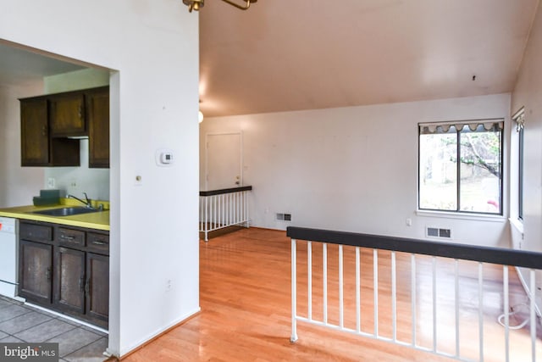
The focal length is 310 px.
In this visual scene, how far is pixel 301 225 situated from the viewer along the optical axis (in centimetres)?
630

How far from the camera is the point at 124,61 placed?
2258 mm

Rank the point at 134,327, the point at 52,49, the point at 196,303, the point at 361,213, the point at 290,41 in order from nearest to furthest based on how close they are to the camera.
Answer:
the point at 52,49 → the point at 134,327 → the point at 196,303 → the point at 290,41 → the point at 361,213

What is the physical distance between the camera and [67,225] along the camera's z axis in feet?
8.83

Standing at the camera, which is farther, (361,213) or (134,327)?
(361,213)

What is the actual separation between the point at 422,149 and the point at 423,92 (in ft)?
3.17

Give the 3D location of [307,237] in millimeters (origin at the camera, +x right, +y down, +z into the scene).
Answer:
(280, 432, 2365)

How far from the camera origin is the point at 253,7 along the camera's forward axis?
3406 millimetres

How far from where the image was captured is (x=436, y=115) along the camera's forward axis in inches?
203

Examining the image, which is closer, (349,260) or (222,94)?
(349,260)

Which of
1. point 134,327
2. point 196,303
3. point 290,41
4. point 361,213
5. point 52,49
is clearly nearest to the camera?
point 52,49

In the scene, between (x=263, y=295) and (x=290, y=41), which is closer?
(x=263, y=295)

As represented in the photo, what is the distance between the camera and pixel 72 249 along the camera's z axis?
105 inches

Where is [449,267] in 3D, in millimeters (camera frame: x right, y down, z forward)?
(2484, 1204, 4332)

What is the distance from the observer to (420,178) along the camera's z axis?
212 inches

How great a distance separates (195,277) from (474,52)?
4.15m

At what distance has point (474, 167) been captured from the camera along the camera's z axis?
501 centimetres

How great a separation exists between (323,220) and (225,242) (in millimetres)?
1948

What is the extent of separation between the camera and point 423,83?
4.68m

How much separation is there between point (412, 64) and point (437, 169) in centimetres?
195

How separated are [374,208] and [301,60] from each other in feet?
9.61

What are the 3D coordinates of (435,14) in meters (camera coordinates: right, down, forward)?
(1.72, -1.74, 3.26)

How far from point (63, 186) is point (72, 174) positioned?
0.22 metres
